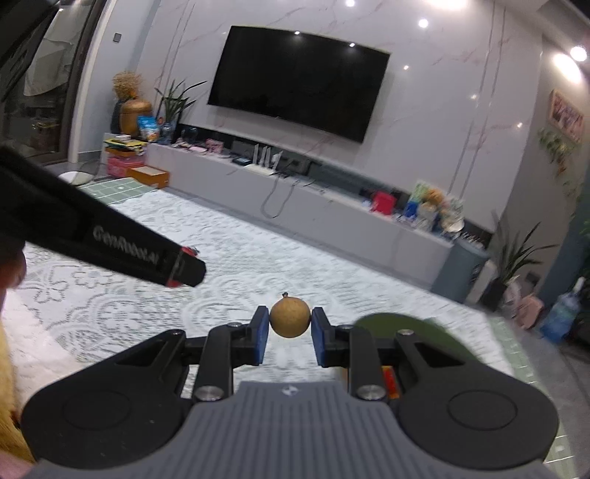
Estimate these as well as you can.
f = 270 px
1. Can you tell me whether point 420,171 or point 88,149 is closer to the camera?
It looks like point 420,171 is nearer.
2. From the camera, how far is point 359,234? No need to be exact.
Somewhere near 1.7 meters.
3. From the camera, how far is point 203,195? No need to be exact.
Somewhere near 1.9 meters.
